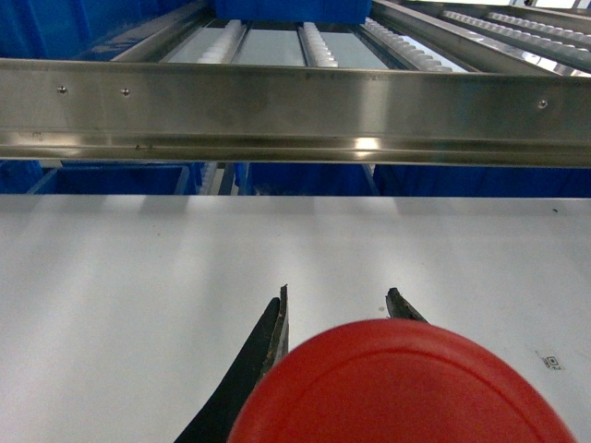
Q: How far does the point at (126, 217) lie from the point of view of this shot, in inches? Reply in plain English.
A: The distance from the camera to the point at (126, 217) is 17.6 inches.
Q: Can you tell how far the point at (575, 342) is from the camera, in inches? Reply in plain English.
A: The distance between the lens and the point at (575, 342) is 14.1 inches.
Q: Which has more distance from the camera: the point at (327, 22) or the point at (512, 320)? Reply in plain English.
A: Looking at the point at (512, 320) and the point at (327, 22), the one further back is the point at (327, 22).
Q: How far is the point at (327, 22) away from the point at (575, 342), in inches? Reply in plain English.
A: The vector from the point at (327, 22) to the point at (575, 342) has a length of 29.1 inches.
Q: Could you tell me how far apart the point at (512, 320) and the point at (252, 389) really are, in inches? Reply in plain English.
A: Between the point at (512, 320) and the point at (252, 389), the distance is 15.0 inches.
Q: How far off is the point at (467, 21) from whoever took this picture, in inches? Reply in plain English.
A: Along the camera's viewing axis, the point at (467, 21) is 40.4 inches out.
